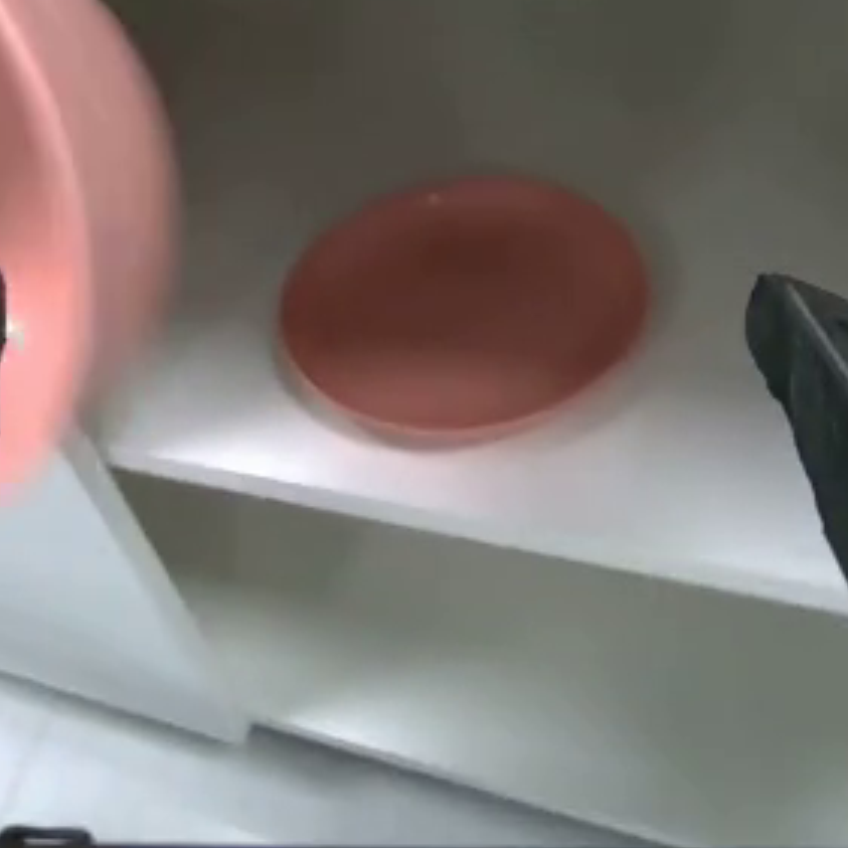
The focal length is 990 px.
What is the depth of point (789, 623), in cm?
61.9
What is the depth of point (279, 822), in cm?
72.8
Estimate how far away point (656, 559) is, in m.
0.375
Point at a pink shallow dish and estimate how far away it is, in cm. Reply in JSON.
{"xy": [466, 300], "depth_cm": 46.2}
